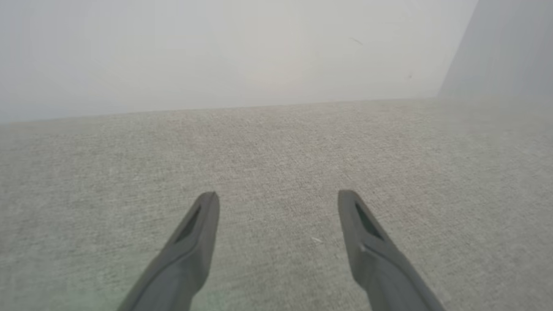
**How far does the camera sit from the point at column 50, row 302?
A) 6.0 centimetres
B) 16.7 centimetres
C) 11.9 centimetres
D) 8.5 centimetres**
C) 11.9 centimetres

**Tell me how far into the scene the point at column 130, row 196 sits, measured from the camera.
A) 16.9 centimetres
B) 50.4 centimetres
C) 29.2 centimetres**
A) 16.9 centimetres

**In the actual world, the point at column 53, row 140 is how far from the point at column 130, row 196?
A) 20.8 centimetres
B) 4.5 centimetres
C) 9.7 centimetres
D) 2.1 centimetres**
C) 9.7 centimetres

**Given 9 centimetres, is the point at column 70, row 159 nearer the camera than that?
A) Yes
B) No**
B) No

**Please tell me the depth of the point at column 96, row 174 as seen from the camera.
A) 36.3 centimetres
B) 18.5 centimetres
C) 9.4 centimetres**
B) 18.5 centimetres

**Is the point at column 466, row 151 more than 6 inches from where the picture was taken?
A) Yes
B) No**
A) Yes

